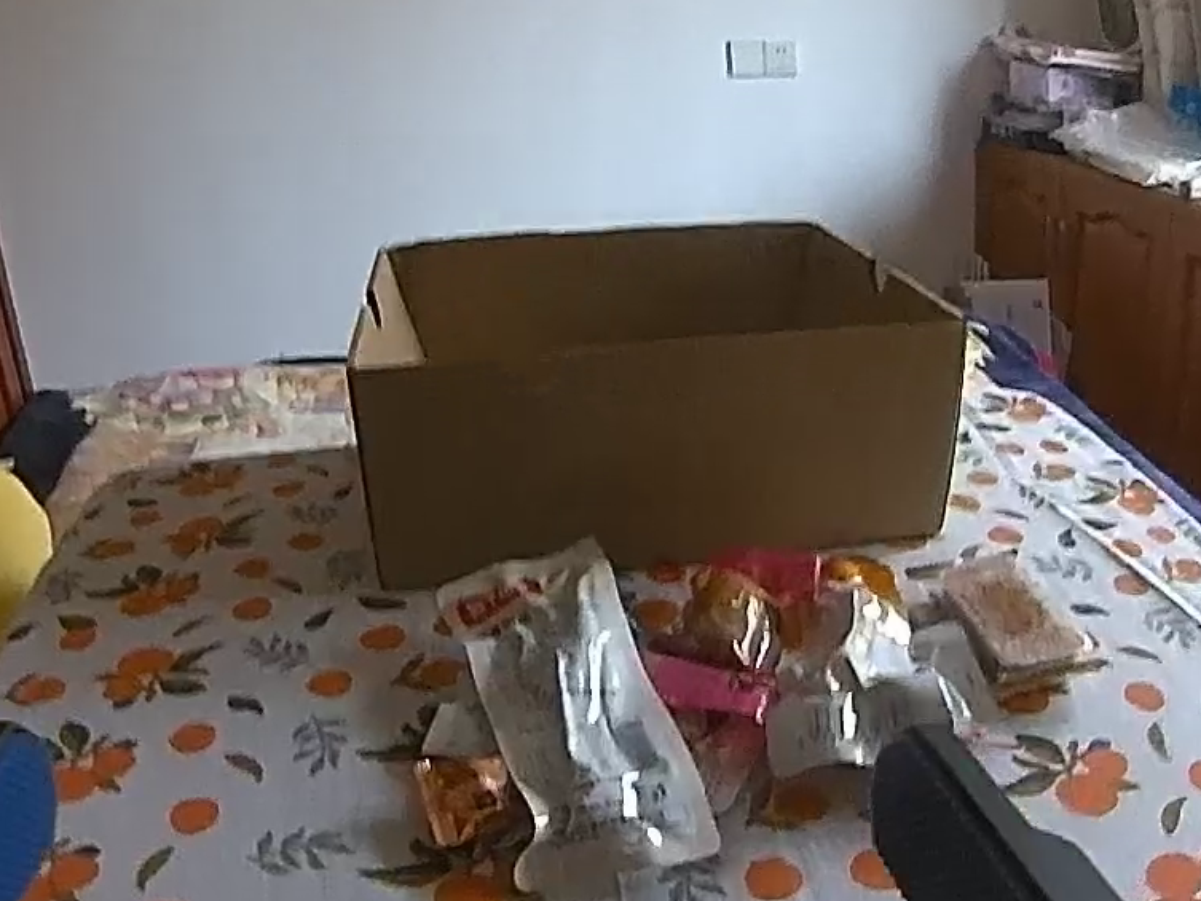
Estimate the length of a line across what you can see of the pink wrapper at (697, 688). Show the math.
Real span ≈ 4.6 cm
Edges: (650, 678), (766, 704)
Span in the image = sqrt((766 - 650)^2 + (704 - 678)^2) = 119 px
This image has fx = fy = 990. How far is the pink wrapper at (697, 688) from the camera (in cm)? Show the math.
Distance from the camera = focal length * real span / span in the image = 990 * 4.6 / 119 = 38.3 cm
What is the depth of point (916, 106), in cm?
210.6
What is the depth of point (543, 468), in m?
0.459
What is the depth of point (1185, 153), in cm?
149.2
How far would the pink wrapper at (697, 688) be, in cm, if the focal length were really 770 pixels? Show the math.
Distance from the camera = focal length * real span / span in the image = 770 * 4.6 / 119 = 29.8 cm
